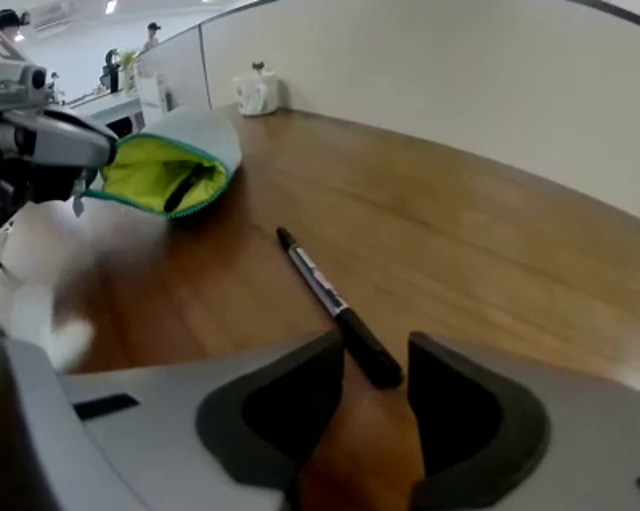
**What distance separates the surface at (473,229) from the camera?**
19 centimetres

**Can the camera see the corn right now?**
nope

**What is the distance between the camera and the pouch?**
22 centimetres

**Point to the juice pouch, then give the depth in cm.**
no juice pouch in view

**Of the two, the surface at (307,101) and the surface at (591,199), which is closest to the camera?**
the surface at (591,199)

